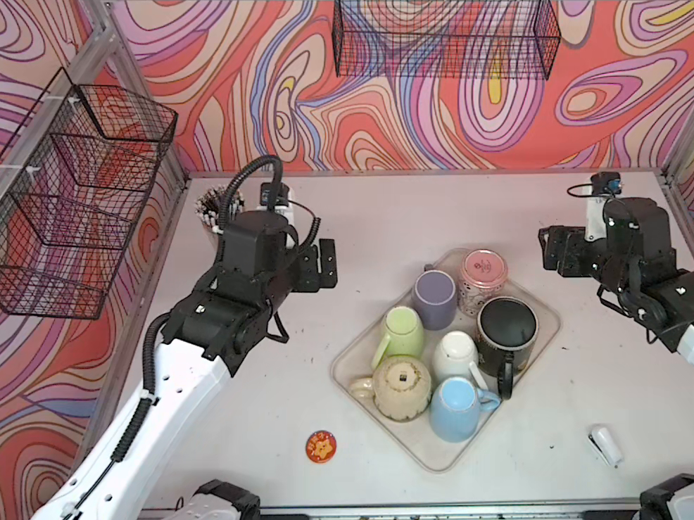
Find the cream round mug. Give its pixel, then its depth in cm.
(400, 387), 81.2 cm
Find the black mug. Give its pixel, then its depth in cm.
(506, 341), 82.5 cm
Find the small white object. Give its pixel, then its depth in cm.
(604, 443), 81.6 cm
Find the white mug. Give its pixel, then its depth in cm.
(455, 353), 82.2 cm
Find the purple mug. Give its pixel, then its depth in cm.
(434, 290), 92.9 cm
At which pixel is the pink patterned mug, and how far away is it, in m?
(483, 271), 0.919 m
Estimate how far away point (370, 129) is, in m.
1.179
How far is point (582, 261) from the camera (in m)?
0.704
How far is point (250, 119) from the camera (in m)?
1.156
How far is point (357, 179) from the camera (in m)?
1.270
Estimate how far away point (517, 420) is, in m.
0.868
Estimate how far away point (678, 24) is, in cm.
99.5
